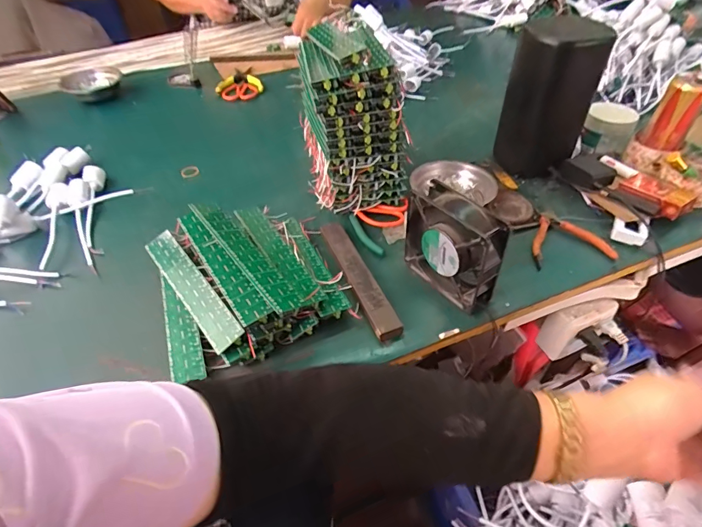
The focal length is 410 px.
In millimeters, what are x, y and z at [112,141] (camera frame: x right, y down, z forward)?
(-539, -274, 958)

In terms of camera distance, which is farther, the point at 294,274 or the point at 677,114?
the point at 677,114

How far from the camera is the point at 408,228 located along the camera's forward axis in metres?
0.520

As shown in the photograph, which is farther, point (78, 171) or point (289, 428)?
point (78, 171)

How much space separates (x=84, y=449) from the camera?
17.9 centimetres

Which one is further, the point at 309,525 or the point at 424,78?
the point at 424,78

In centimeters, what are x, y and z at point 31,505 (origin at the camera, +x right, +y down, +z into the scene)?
(-12.6, 9.6, 16.1)

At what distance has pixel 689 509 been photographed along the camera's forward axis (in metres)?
0.327

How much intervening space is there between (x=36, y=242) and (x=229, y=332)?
0.418 meters

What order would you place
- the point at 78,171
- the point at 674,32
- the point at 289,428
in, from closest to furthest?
the point at 289,428, the point at 78,171, the point at 674,32

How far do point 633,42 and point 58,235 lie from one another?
1.184m

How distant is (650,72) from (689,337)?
684 millimetres

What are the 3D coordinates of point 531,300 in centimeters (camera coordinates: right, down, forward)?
(22.7, 4.7, 50.4)

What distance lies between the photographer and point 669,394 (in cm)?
26.8

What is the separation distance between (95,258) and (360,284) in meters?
0.380

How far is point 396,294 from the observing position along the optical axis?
1.734 ft

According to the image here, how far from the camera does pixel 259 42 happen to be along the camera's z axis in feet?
4.315

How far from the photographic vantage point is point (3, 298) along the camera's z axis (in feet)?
1.778

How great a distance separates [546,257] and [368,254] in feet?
0.796

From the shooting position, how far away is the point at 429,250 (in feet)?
1.621

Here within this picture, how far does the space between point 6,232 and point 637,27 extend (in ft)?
4.110

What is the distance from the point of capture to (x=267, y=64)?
1.116 m

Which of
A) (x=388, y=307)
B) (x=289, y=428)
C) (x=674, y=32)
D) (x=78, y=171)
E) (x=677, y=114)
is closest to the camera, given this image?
(x=289, y=428)
